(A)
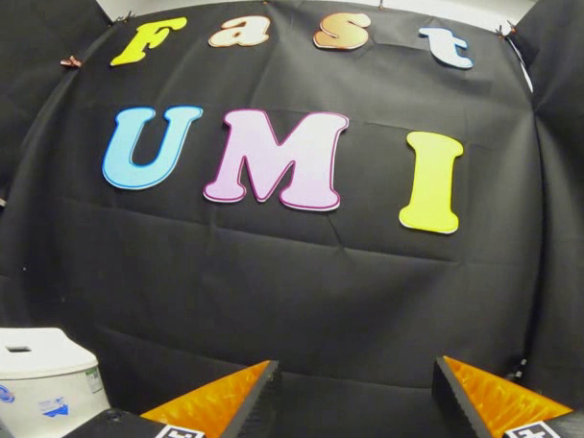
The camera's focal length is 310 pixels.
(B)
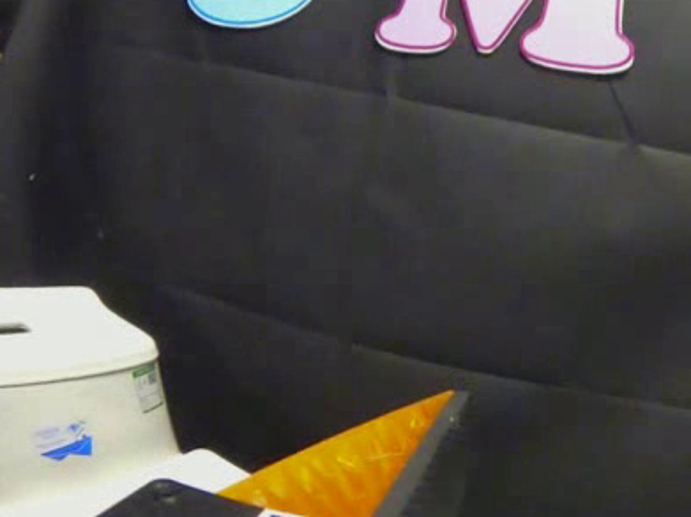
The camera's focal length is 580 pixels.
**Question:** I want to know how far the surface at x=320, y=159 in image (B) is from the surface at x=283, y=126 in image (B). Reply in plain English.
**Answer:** My estimate is 8 centimeters.

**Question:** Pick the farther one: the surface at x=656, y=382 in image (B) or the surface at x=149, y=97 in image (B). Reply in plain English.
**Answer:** The surface at x=149, y=97 in image (B) is the more distant one.

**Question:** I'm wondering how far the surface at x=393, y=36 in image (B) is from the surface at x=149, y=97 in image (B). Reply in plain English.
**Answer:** It's about 45 centimeters.

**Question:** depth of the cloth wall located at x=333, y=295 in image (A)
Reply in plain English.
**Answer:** Its depth is about 68 centimeters.

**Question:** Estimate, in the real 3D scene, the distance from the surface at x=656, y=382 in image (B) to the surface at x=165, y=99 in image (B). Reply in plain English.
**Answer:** 85 centimeters

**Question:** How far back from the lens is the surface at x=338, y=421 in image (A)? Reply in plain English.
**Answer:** It's about 59 centimeters away.

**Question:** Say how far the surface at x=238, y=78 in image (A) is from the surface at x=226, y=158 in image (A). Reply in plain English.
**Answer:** 34 centimeters

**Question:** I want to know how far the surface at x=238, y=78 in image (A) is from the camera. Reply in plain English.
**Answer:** Maybe 89 centimeters.

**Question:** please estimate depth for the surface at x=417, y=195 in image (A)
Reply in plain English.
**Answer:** I'd say 73 centimeters.

